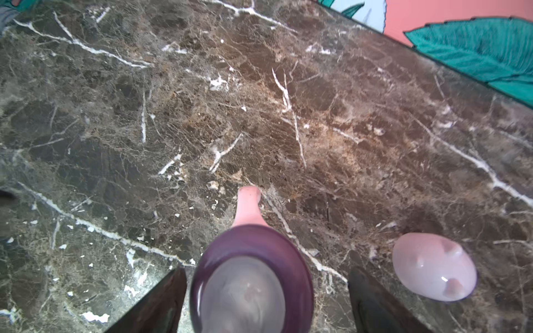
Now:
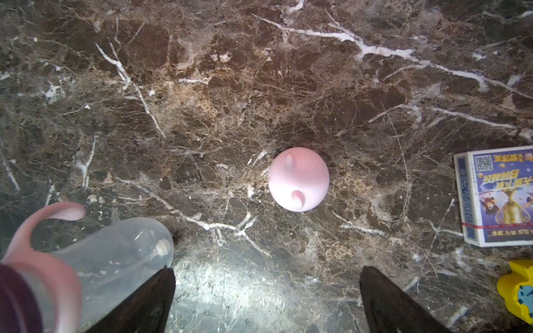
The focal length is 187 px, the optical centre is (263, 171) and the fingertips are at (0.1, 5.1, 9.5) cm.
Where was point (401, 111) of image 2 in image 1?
[523, 247]
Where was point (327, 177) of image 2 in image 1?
[474, 279]
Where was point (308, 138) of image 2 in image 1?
[437, 231]
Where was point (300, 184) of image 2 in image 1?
[459, 275]
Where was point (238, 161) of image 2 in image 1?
[368, 219]
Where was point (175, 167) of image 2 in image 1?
[306, 196]
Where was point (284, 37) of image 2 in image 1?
[431, 141]
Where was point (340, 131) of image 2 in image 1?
[467, 238]
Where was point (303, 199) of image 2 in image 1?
[456, 290]
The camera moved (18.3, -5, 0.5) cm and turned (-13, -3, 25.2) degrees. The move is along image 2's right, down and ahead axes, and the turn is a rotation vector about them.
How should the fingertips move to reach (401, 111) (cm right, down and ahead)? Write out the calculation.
Match in image 1: (523, 247)
Lens distortion: small
Corrected for the turn = (523, 247) rotated by (13, 3, -25.2) degrees = (554, 80)
Shift in x = 554 - 401 = 153 px
Pixels from centre = 554 - 263 = 291 px
Depth = (focal length * move right - pixels from centre * move ahead) / shift = (187 * 18.3 - 291 * 0.5) / 153 = (3422.1 - 145.5) / 153 = 3276.6 / 153 = 21.4 cm
Right of the camera ≈ 15.8 cm
Down from the camera ≈ -6.4 cm
From the fingertips = (right, down, depth) - fingertips = (15.8, -6.4, 21.4) - (0.1, 5.1, 9.5) = (15.7, -11.5, 11.9) cm
Would the fingertips close on that exact spot? no
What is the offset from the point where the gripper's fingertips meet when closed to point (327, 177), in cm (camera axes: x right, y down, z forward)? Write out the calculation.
Match in image 1: (474, 279)
Lens distortion: small
Corrected for the turn = (474, 279) rotated by (13, 3, -25.2) degrees = (505, 135)
Shift in x = 505 - 327 = 178 px
Pixels from centre = 505 - 263 = 242 px
Depth = (focal length * move right - pixels from centre * move ahead) / shift = (187 * 18.3 - 242 * 0.5) / 178 = (3422.1 - 121) / 178 = 3301.1 / 178 = 18.5 cm
Right of the camera = (x - centre x) * depth / focal length = (327 - 263) * 18.5 / 187 = 6.3 cm
Down from the camera = (y - centre y) * depth / focal length = (177 - 171) * 18.5 / 187 = 0.6 cm
From the fingertips = (right, down, depth) - fingertips = (6.3, 0.6, 18.5) - (0.1, 5.1, 9.5) = (6.2, -4.5, 9.0) cm
Would the fingertips close on that exact spot? no
